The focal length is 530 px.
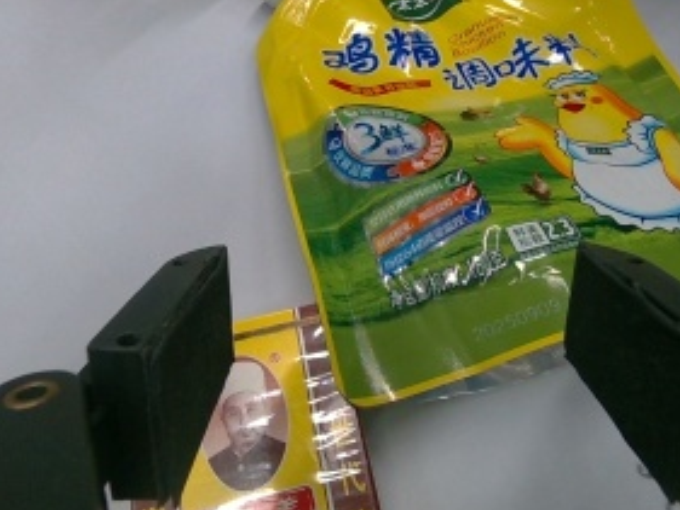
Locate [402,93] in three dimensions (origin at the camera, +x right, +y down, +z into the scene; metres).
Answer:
(0.023, -0.059, 0.188)

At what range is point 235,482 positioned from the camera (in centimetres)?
12.5

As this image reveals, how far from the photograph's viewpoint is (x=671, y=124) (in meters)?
0.177

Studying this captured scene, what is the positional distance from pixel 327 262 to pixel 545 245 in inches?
2.31

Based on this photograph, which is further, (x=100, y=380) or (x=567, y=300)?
(x=567, y=300)

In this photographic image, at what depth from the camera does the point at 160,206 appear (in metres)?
0.191

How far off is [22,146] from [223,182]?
0.088 m

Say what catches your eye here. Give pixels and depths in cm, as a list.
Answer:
- small box (264, 443): 12.9 cm

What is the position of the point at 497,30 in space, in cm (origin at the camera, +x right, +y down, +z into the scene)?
(6.2, -8.9, 20.5)

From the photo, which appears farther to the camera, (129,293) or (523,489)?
(129,293)

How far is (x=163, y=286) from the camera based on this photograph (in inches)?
3.29

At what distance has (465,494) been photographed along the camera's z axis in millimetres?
140

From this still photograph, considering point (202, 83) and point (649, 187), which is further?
point (202, 83)

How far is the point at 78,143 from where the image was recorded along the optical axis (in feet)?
0.683

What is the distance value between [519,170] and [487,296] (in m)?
0.044

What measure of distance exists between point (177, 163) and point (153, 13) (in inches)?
3.55

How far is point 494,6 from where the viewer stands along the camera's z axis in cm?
21.1

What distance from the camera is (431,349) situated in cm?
13.3
